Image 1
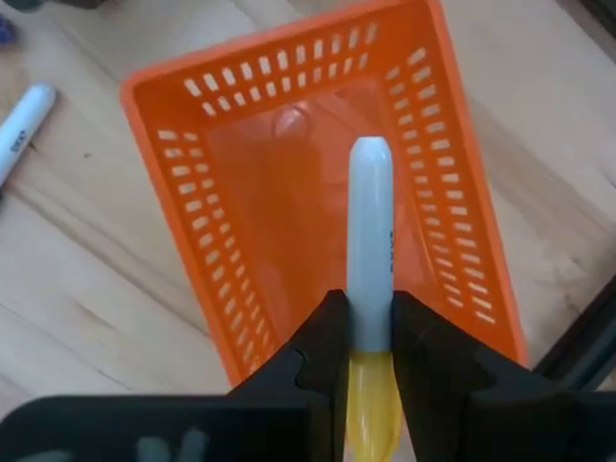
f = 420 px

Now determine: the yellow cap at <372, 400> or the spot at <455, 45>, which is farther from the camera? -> The spot at <455, 45>
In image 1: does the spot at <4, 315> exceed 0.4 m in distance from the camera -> No
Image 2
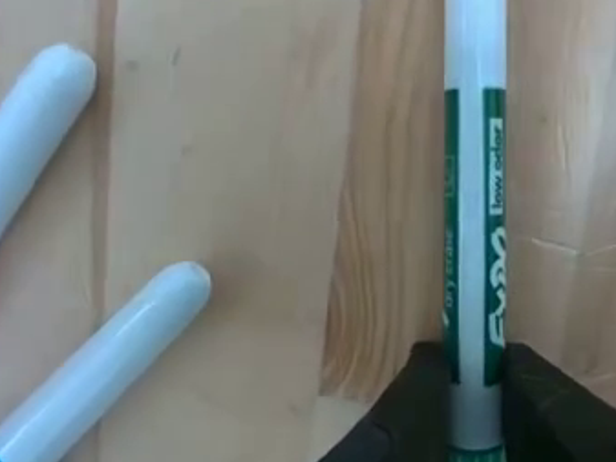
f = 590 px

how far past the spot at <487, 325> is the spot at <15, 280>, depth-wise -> Approximately 0.022 m
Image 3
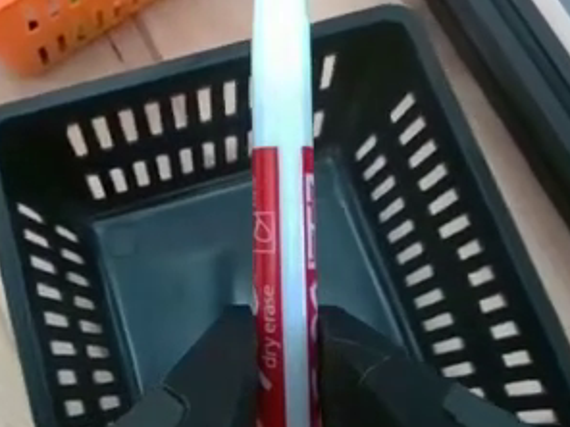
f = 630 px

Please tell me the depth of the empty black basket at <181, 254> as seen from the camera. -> Approximately 0.187 m
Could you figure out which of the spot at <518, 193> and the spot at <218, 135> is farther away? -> The spot at <518, 193>
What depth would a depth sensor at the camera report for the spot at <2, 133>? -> Approximately 0.138 m
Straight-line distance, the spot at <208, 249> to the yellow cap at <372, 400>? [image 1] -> Approximately 0.088 m
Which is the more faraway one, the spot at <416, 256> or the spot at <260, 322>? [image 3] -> The spot at <416, 256>
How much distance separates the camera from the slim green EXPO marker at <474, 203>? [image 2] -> Approximately 0.083 m
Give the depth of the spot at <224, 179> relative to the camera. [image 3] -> Approximately 0.194 m
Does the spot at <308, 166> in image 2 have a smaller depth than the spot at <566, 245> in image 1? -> Yes
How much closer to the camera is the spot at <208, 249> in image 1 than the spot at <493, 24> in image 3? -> 0.043 m
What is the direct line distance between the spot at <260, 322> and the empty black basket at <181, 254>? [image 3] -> Approximately 0.090 m
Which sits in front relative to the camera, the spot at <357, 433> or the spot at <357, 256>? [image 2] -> The spot at <357, 433>
